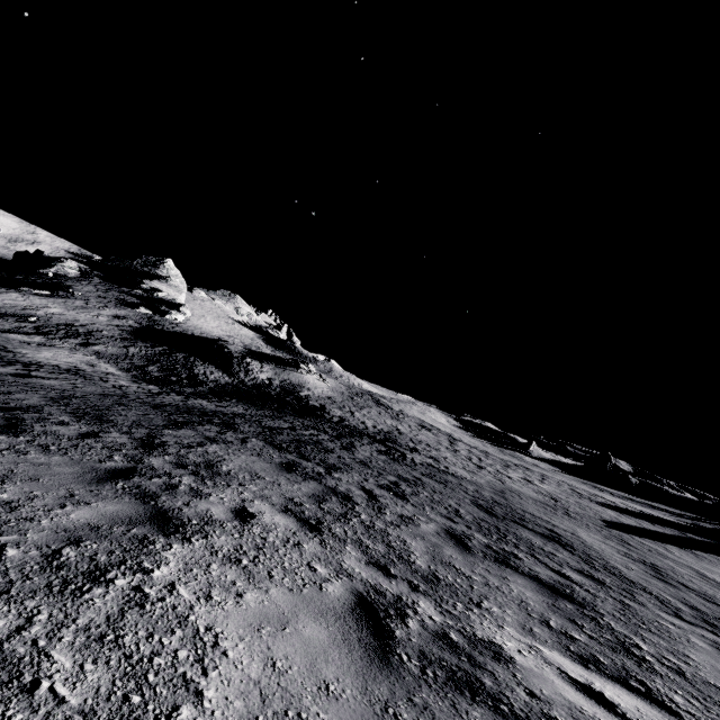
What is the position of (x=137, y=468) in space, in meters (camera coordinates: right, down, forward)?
(-3.54, 1.73, 5.74)

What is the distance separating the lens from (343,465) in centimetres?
1088

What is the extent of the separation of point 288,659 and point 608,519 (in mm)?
19265

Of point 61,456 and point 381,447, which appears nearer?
point 61,456

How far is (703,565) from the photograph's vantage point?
1272 centimetres

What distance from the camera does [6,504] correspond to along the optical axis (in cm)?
349

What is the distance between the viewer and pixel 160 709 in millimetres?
1801

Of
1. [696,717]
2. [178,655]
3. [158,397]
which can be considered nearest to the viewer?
[178,655]

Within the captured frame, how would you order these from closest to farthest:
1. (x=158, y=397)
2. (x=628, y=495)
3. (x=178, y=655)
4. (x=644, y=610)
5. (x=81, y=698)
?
(x=81, y=698) → (x=178, y=655) → (x=644, y=610) → (x=158, y=397) → (x=628, y=495)

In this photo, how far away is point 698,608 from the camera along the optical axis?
718 centimetres

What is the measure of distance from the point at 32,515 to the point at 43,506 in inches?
10.7

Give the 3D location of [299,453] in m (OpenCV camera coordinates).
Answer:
(-1.81, 2.83, 10.84)

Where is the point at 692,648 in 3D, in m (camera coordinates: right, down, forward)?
(4.60, 4.00, 4.98)

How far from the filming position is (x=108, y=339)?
1271 inches

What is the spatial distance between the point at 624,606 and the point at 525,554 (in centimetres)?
171

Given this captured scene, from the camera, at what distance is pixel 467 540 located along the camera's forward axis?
277 inches

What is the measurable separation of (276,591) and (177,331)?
5208 cm

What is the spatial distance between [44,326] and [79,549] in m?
36.1

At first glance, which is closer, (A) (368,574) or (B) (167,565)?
(B) (167,565)

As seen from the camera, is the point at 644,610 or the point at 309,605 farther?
the point at 644,610

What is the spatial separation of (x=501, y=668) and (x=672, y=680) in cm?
260

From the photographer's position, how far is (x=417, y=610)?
382cm

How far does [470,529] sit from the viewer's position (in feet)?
26.0
